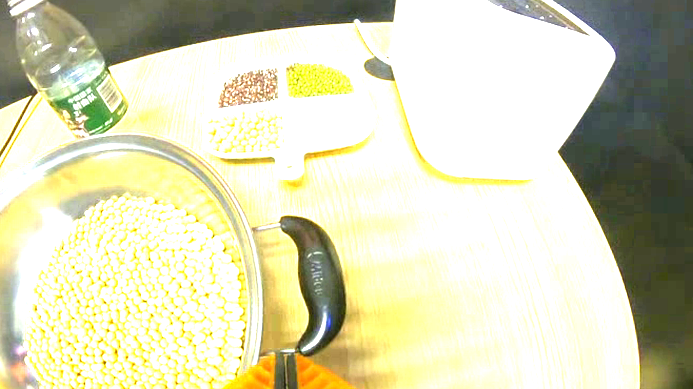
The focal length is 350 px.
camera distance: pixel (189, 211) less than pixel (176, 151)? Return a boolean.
False
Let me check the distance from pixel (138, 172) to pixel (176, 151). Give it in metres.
0.050 m
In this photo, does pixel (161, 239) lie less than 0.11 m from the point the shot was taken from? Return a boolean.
False
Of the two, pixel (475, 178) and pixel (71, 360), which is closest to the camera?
Pixel (71, 360)
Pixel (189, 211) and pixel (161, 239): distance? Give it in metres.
0.029 m
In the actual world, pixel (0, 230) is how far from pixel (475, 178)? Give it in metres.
0.388 m
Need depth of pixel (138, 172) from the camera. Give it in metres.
0.210 m
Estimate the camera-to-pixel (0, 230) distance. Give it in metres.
0.165 m
